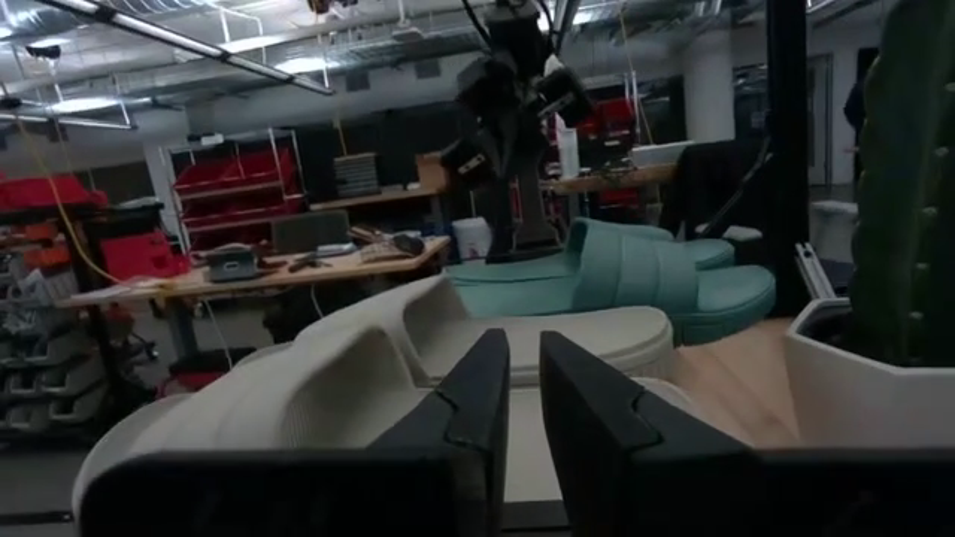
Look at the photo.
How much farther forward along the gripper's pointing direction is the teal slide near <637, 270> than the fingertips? 21.1 centimeters
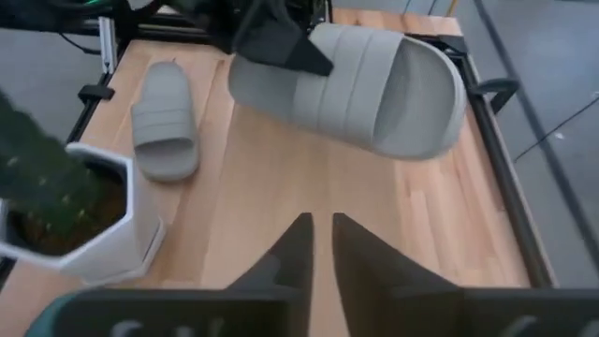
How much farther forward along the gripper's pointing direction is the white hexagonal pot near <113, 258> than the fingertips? 18.5 centimeters
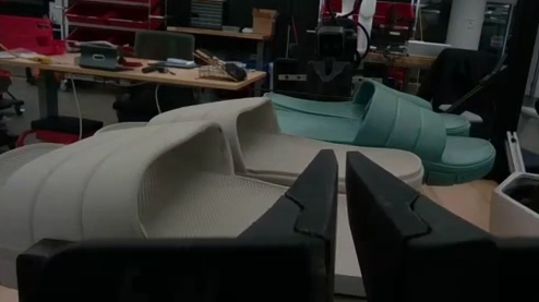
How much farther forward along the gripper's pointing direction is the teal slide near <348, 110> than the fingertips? 33.6 centimeters
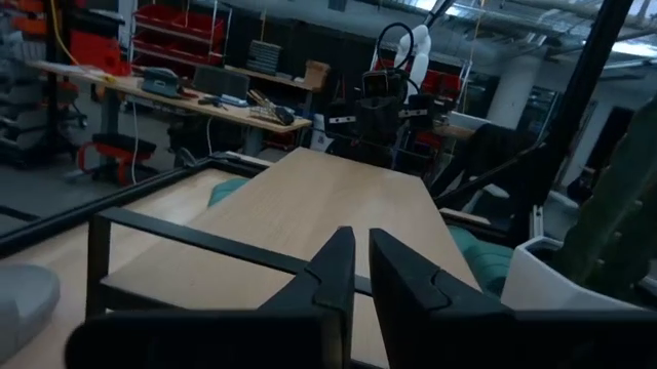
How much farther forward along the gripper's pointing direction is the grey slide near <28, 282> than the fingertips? 15.0 centimeters
